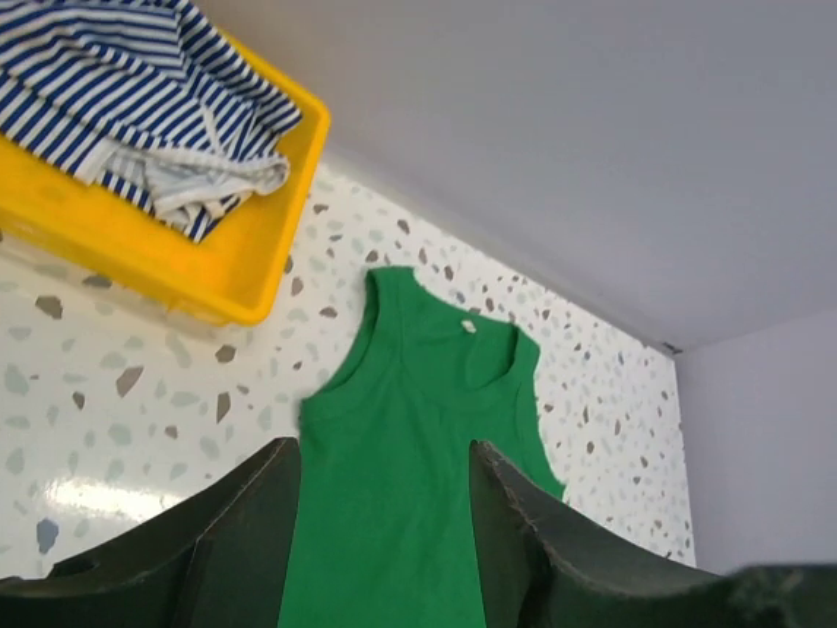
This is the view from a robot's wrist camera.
**Question:** What's the distance between the gripper's fingertips and the green cloth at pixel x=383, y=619 (millimetres)? No need to be exact. Format: JSON
**Answer:** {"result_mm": 409}

